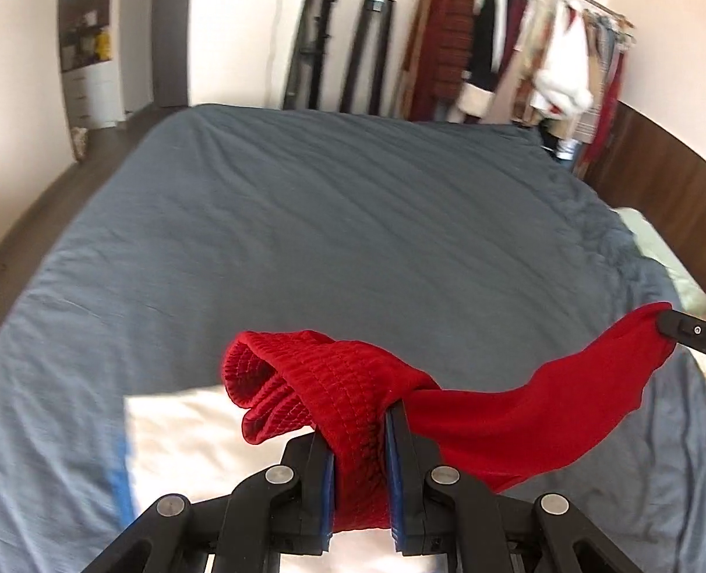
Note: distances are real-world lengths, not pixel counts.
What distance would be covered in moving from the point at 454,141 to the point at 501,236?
551 mm

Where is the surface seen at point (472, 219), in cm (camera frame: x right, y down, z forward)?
(29.5, -17.1, 84.7)

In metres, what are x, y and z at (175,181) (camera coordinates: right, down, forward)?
(-0.450, -0.273, 0.807)

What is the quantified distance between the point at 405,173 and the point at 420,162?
11.0cm

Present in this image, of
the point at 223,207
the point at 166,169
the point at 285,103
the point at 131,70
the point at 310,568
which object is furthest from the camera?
the point at 131,70

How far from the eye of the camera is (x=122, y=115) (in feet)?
7.839

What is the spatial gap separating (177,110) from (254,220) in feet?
9.231

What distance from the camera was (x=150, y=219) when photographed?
690 mm

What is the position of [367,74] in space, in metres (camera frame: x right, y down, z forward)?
(0.060, -0.991, 1.459)

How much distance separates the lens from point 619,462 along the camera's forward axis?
422 mm

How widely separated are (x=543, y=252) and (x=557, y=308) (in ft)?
0.643

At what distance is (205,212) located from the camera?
0.726m

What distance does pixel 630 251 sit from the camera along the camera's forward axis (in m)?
0.811

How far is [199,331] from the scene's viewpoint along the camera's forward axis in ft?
1.663

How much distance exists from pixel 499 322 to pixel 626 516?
42.2 cm

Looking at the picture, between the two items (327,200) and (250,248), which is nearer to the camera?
(250,248)

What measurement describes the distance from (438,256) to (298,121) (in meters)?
0.755

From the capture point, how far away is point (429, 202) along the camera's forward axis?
0.863 m

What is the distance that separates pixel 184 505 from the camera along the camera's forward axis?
0.202ft

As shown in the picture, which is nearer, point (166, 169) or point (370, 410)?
point (370, 410)

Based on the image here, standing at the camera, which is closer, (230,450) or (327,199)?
(230,450)

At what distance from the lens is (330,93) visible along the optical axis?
5.181 feet

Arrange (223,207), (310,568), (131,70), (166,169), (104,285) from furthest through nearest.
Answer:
1. (131,70)
2. (166,169)
3. (223,207)
4. (104,285)
5. (310,568)
